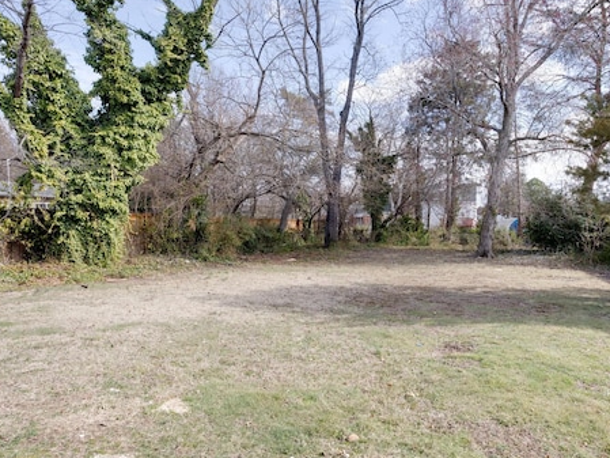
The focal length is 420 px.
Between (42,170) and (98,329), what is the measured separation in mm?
5919

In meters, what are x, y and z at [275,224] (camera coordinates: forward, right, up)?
(19.62, -1.30, 0.19)

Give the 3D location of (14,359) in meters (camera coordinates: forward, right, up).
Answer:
(4.20, -2.67, -1.21)

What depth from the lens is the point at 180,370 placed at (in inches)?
149

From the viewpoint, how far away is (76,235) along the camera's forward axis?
10.3 m

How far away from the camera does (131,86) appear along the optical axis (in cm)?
1053

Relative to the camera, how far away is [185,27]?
11.3 meters

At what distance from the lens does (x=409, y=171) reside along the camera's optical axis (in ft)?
67.6

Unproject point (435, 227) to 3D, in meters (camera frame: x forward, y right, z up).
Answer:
(24.61, 8.01, 0.08)

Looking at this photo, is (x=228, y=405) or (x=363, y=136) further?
(x=363, y=136)

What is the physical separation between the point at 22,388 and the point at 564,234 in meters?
15.7

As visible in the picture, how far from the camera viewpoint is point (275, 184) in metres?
15.0

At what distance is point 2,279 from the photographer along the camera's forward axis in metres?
8.68

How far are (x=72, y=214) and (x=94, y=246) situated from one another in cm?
90

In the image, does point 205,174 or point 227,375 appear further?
point 205,174

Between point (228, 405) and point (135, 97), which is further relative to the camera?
point (135, 97)

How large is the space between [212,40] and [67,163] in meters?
4.86

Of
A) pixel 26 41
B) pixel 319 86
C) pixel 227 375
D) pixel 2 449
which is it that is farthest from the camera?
pixel 319 86

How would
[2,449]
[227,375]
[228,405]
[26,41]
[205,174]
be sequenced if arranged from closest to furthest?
[2,449], [228,405], [227,375], [26,41], [205,174]

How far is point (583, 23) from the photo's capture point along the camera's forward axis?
13.1 m

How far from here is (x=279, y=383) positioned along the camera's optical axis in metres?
3.42

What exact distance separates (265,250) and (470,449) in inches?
541

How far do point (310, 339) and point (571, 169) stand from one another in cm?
678
